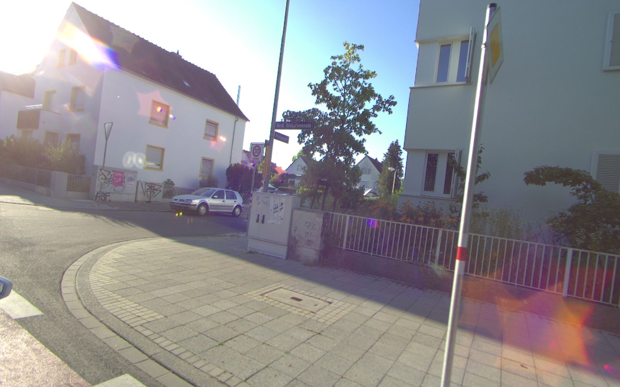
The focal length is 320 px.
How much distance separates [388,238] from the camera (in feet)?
21.9

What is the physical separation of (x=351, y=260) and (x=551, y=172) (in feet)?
14.6

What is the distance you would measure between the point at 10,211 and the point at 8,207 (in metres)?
1.10

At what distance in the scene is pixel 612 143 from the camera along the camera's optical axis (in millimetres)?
6748

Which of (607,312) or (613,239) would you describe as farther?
(613,239)

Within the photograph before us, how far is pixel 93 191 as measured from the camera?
15323 millimetres

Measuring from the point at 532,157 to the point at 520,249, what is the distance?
2546 mm

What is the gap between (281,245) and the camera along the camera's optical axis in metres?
7.20

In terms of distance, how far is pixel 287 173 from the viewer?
78204 mm

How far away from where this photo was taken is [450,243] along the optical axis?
6.22 metres

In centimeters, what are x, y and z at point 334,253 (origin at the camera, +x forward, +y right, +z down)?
(694, 49, 107)

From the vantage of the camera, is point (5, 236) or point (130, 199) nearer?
point (5, 236)

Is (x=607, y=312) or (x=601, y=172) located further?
(x=601, y=172)

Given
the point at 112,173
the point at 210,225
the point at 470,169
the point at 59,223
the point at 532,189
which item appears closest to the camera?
the point at 532,189

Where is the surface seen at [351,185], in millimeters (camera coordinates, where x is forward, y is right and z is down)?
(8672, 1098, -445)

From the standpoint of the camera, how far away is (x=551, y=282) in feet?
17.2

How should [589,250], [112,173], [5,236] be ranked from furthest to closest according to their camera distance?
[112,173]
[5,236]
[589,250]

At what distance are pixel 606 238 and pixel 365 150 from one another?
5026mm

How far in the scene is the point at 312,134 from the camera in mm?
8370

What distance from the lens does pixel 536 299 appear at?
16.6ft

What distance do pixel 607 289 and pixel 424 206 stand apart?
3.99m

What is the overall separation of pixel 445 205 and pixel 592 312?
4.00 m

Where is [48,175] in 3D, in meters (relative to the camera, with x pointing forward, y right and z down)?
(15.06, -12.42, -1.19)
